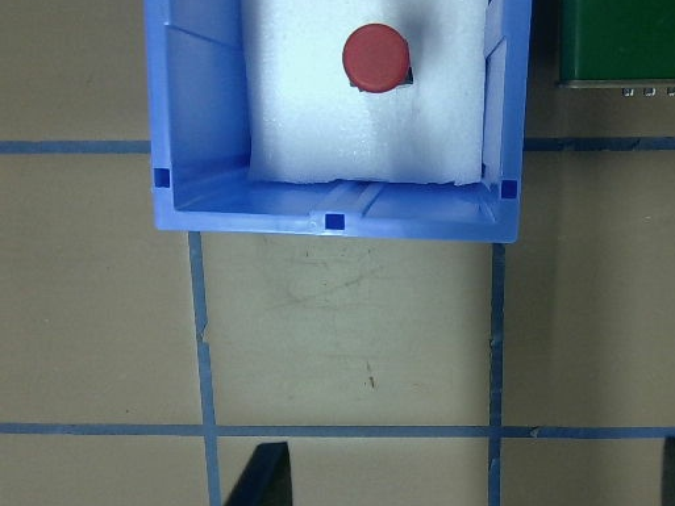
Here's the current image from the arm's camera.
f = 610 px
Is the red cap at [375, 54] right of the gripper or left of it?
left
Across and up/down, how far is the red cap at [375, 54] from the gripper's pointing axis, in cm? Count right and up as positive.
[-4.2, 13.9]
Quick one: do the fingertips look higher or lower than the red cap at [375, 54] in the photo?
lower
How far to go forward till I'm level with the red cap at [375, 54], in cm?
20.0
